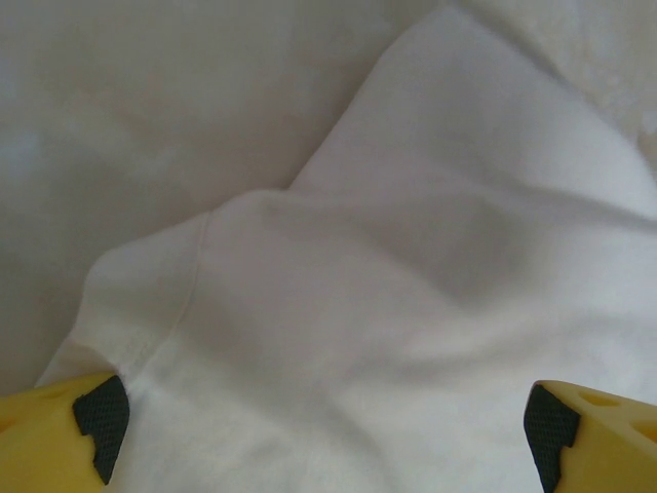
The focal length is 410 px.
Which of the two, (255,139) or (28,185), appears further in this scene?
(255,139)

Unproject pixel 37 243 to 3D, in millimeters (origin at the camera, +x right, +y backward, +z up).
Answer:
(-62, -87, 1)

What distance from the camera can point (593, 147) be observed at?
0.17 m

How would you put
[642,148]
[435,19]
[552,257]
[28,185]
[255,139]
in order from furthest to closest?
[642,148]
[552,257]
[435,19]
[255,139]
[28,185]

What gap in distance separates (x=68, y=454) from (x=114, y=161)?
0.06 metres

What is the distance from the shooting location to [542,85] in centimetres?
15.0

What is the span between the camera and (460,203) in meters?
0.14

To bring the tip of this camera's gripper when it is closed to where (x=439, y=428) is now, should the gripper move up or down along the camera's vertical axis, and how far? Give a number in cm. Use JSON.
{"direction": "down", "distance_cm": 2.8}

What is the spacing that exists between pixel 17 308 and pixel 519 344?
158 mm

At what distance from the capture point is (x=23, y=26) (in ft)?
0.28

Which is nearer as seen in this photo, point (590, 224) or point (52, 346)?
point (52, 346)

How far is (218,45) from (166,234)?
0.05 meters

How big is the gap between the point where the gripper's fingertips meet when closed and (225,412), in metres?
0.03

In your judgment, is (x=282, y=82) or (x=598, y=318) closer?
(x=282, y=82)

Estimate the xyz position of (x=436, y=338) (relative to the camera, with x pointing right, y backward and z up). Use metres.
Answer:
(0.039, -0.136, -0.030)

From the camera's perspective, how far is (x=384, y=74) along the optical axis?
0.397 feet

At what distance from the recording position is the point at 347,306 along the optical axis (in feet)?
0.40

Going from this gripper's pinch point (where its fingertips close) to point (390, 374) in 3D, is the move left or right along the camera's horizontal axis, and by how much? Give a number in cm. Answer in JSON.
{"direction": "right", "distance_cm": 2.1}

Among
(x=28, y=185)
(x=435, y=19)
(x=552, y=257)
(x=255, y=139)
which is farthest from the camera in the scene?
(x=552, y=257)

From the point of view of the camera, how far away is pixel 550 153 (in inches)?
6.06

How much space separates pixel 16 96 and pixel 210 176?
4.3 cm

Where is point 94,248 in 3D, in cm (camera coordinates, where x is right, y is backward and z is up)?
(-5.2, -9.2, 0.0)

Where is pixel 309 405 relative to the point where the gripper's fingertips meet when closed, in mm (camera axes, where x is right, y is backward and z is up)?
(-4, -24, -11)

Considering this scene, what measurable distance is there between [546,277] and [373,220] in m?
0.08

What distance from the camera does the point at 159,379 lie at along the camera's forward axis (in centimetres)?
10.0

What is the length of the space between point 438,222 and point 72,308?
10.7 centimetres

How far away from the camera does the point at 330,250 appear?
0.12 m
